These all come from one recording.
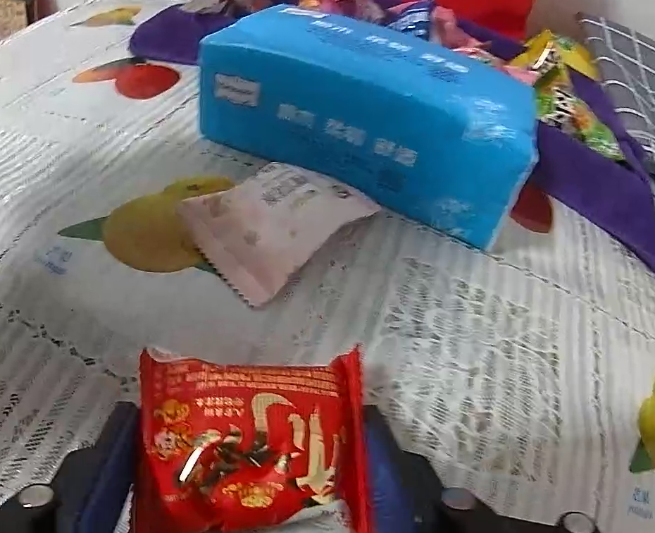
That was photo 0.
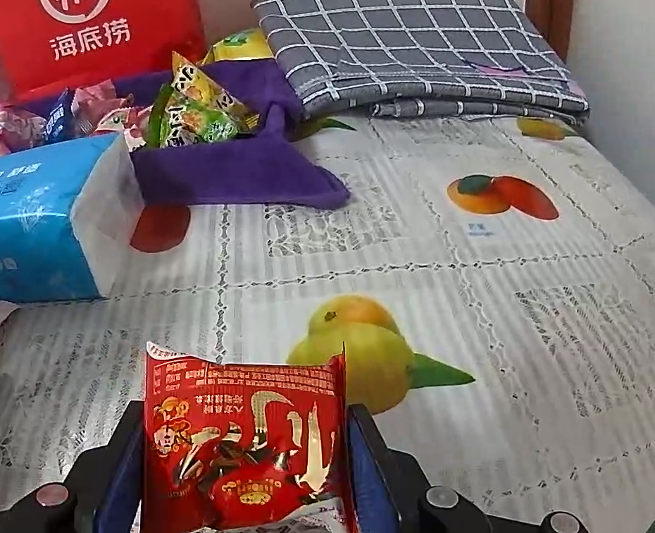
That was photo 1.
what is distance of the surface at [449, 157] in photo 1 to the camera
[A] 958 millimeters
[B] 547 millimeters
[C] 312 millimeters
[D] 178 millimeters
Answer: C
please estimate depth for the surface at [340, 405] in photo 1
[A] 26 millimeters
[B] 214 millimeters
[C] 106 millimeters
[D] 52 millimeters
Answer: C
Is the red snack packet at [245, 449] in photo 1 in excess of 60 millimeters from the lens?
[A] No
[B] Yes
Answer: B
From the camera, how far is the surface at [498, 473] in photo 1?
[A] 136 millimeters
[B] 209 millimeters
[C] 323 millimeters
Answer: A
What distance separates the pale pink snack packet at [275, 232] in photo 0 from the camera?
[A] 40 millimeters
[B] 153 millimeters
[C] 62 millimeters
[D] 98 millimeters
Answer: B
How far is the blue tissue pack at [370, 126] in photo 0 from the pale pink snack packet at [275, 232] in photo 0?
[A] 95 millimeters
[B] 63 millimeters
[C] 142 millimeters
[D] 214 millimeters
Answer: B
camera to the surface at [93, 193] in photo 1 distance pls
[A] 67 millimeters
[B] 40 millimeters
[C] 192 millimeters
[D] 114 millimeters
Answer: C
